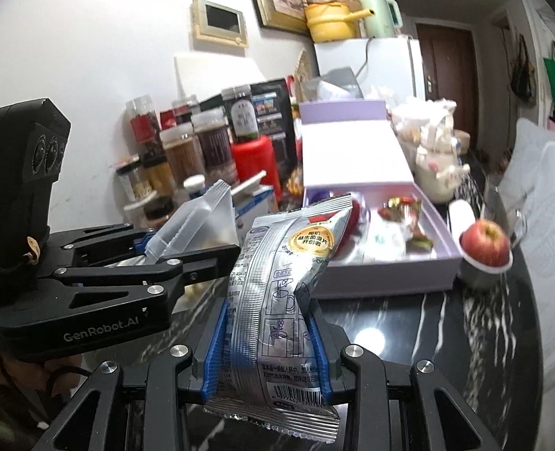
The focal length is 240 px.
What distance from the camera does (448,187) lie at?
1.286 feet

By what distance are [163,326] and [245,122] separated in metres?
0.421

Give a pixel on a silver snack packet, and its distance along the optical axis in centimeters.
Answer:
(285, 286), 9.1 centimeters

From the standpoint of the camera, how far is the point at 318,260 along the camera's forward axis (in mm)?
100

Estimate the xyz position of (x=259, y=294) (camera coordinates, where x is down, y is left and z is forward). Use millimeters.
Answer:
(28, 7, 94)

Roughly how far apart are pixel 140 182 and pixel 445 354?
0.578m

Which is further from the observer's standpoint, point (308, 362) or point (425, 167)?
point (425, 167)

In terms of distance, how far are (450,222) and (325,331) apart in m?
0.438

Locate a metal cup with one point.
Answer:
(480, 278)

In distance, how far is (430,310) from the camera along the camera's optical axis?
0.250 meters

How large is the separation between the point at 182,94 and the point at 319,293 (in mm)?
557

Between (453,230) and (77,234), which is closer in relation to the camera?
(77,234)

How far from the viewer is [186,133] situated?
0.357 m

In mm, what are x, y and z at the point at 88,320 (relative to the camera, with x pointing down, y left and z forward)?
(33, 67, 62)

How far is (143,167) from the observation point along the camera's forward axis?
442mm

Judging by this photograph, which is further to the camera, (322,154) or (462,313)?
(322,154)

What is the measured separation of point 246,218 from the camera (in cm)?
41.7

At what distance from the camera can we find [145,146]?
440mm

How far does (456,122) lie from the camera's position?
2702 mm
